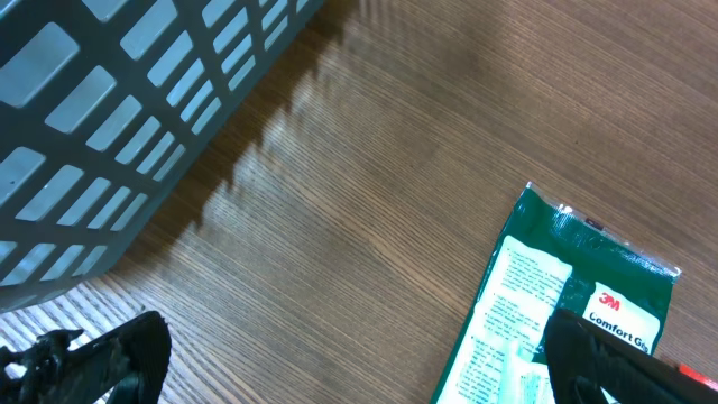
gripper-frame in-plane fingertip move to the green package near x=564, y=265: 15.0cm to the right; 8.5cm down
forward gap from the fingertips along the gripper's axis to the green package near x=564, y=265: 14.7cm
